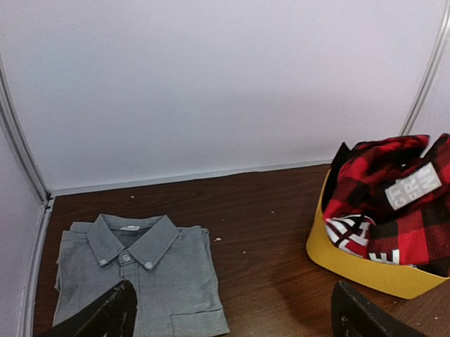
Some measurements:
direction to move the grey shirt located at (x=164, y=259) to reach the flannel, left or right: right
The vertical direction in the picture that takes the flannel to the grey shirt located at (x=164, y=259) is down.
